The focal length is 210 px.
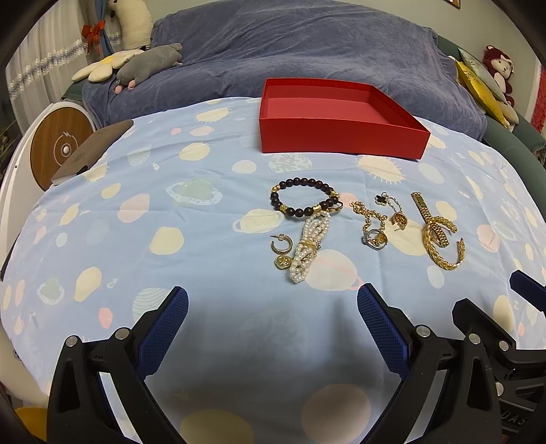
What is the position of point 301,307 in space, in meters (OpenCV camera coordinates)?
(0.019, 0.055, 0.141)

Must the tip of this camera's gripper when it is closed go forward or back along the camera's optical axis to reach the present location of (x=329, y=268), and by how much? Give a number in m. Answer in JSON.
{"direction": "forward", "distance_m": 0.029}

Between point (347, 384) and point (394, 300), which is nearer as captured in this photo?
point (347, 384)

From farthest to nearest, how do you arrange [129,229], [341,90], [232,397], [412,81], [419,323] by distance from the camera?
[412,81], [341,90], [129,229], [419,323], [232,397]

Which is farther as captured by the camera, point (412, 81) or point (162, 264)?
point (412, 81)

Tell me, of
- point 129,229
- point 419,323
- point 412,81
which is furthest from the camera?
point 412,81

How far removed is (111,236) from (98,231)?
3.2 cm

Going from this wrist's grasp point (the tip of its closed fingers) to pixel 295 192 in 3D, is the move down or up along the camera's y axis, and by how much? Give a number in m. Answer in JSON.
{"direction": "up", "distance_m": 0.073}

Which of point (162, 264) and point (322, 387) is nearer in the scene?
point (322, 387)

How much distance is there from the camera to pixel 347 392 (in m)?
0.101

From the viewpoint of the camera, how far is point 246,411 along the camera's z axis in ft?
0.315

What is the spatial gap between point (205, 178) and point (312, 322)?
187 mm

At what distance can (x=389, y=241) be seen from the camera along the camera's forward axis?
173 mm

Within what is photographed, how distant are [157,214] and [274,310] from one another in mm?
153

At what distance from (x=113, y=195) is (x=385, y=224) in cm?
33.0

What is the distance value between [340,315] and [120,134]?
0.517 m

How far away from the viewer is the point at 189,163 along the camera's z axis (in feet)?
0.825

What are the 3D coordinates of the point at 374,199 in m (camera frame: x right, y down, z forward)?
(0.106, -0.032, 0.206)

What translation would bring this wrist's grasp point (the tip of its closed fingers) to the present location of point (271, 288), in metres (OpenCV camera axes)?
(-0.002, 0.008, 0.020)

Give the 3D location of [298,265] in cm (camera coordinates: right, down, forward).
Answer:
(1.8, 2.6, 15.4)

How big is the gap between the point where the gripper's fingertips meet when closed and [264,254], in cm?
4.2

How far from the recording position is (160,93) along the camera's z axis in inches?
27.61

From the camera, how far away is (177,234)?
0.594 feet

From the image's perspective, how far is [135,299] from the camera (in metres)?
0.141

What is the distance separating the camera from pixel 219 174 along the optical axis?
0.234m

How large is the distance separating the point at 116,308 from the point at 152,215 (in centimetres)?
10.4

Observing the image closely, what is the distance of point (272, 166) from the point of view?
0.240 metres
